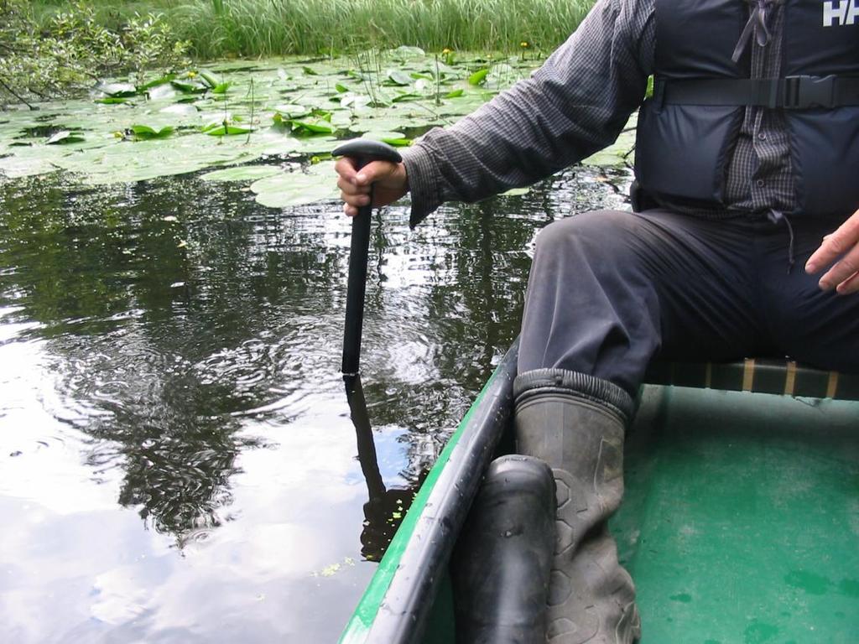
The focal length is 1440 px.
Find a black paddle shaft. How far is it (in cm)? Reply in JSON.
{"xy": [359, 249], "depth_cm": 235.4}
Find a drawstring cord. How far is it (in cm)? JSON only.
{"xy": [790, 231], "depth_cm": 201.6}
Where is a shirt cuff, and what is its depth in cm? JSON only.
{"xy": [421, 182], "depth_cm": 215.9}
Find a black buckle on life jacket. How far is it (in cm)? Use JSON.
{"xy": [809, 92], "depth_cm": 199.7}
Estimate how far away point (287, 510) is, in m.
2.341
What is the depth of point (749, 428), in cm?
221.4
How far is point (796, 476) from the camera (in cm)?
207.4
